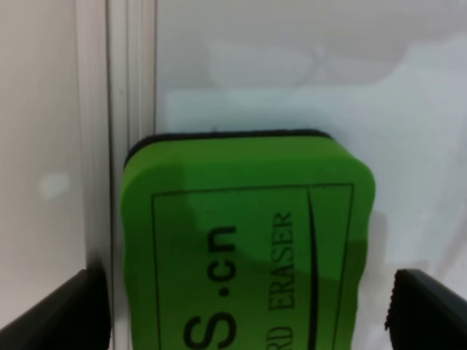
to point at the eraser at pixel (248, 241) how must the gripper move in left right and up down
I'd say 0.1 cm to the left and 2.6 cm up.
